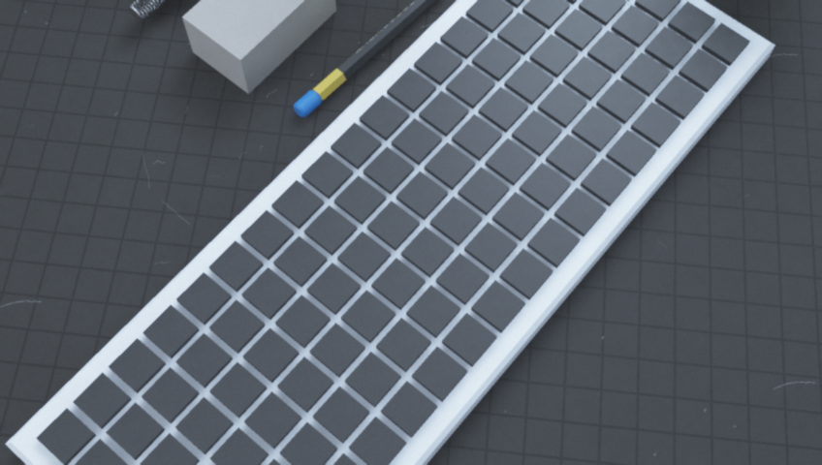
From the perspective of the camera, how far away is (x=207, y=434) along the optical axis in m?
0.42

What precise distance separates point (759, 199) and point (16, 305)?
12.97 inches

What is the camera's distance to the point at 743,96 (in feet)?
1.65

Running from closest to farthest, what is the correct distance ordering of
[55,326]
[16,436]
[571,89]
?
1. [16,436]
2. [55,326]
3. [571,89]

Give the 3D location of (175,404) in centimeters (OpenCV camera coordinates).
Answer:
(-9.3, 6.8, 42.1)

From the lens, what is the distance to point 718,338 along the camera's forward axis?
17.80 inches

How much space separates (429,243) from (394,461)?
93 millimetres

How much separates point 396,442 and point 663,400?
11.3 centimetres

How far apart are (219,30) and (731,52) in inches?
9.25

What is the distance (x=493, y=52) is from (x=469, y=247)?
0.326ft

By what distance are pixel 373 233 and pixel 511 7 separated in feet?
0.44

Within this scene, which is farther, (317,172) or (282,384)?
(317,172)

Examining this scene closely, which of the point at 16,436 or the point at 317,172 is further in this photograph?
the point at 317,172

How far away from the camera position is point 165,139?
19.34 inches

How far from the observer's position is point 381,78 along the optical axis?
48.9 cm

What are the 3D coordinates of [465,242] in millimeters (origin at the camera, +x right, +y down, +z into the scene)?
(23, 4, 455)

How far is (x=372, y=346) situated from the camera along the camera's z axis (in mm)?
435

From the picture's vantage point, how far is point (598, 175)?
46.5cm

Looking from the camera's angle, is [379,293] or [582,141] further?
[582,141]

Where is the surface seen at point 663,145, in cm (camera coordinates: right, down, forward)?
(11.2, -3.9, 47.5)

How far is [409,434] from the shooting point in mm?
417

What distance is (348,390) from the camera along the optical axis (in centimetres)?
42.7

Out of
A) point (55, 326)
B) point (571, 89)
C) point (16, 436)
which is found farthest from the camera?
point (571, 89)
